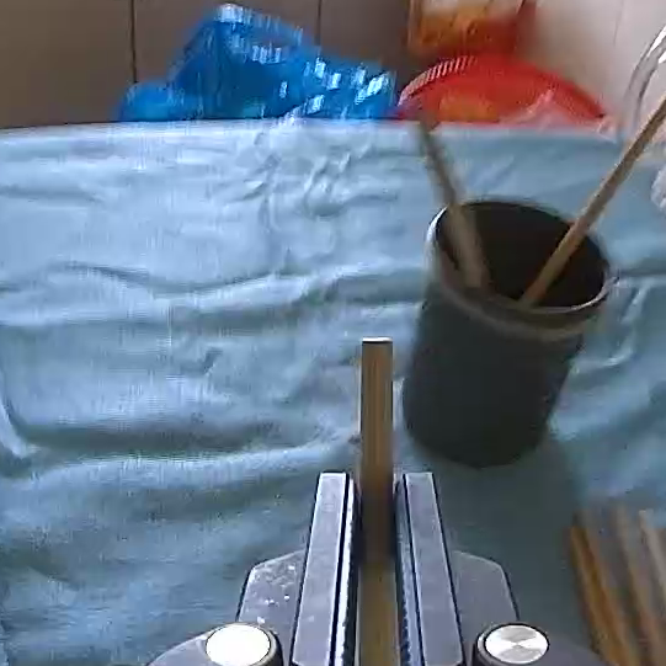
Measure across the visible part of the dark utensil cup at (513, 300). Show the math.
Physical size ≈ 12.5 cm
Edge pixels: (486, 466), (529, 204)
Size in pixels = √((529 - 486)² + (466 - 204)²) = 266 px
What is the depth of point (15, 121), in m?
1.416
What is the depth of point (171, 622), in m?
0.272
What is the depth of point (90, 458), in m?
0.327
